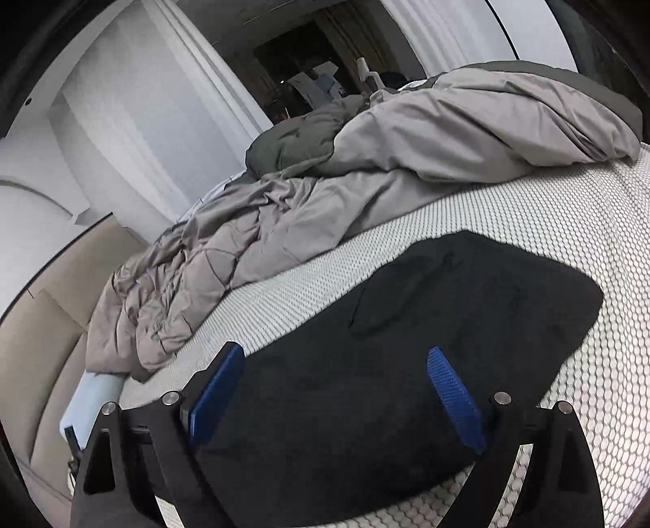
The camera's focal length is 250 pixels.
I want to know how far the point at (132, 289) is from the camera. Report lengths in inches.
29.7 in
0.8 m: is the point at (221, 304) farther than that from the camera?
No
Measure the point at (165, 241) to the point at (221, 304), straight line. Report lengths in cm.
41.4 cm
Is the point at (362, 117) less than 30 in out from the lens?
Yes
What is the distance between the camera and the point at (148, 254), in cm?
78.4 cm
